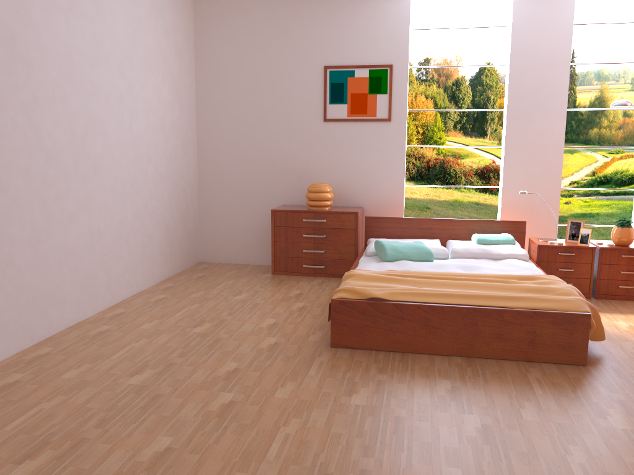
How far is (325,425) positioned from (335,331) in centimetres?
94

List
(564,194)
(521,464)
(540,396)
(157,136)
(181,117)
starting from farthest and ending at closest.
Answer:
(564,194)
(181,117)
(157,136)
(540,396)
(521,464)

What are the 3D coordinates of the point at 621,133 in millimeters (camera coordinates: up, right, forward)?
(1223, 3589, 6476)

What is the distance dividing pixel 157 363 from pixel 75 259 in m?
1.13

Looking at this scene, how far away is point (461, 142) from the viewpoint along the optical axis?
7.09 metres

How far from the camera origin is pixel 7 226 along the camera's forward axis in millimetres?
3032

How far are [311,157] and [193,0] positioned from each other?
190cm

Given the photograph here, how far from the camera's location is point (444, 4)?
686 cm

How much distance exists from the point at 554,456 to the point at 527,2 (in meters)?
4.07

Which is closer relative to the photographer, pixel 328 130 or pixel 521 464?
pixel 521 464

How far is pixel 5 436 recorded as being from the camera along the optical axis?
7.32 feet

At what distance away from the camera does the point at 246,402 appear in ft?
8.34

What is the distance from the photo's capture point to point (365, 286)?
11.3ft

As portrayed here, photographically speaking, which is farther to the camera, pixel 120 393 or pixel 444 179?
pixel 444 179

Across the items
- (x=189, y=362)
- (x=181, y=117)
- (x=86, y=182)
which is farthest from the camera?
(x=181, y=117)

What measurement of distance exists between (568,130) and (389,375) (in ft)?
16.8

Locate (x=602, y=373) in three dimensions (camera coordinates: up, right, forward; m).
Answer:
(-0.72, 1.51, 2.91)

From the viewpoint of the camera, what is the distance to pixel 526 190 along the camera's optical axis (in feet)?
16.5

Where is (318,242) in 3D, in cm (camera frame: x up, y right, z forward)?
(-5, 1, 506)

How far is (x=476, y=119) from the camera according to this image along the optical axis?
701cm

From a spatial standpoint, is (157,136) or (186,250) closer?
(157,136)

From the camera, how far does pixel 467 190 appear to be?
7161 millimetres

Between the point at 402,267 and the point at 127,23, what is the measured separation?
279 cm
